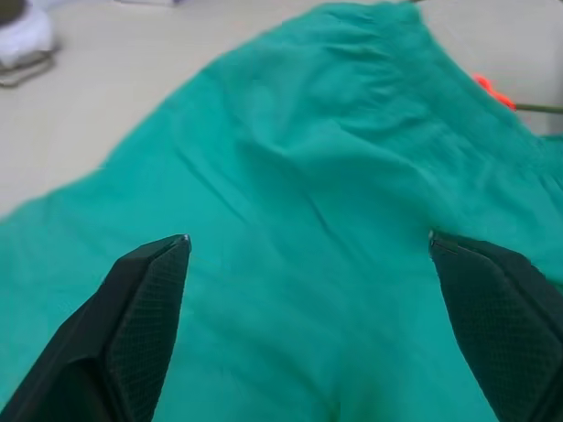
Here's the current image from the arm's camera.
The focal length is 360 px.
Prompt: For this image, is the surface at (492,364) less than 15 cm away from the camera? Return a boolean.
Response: true

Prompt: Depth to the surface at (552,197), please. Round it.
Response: The camera is 22 cm from the surface at (552,197).

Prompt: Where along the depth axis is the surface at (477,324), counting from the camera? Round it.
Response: The surface at (477,324) sits about 8 cm away.

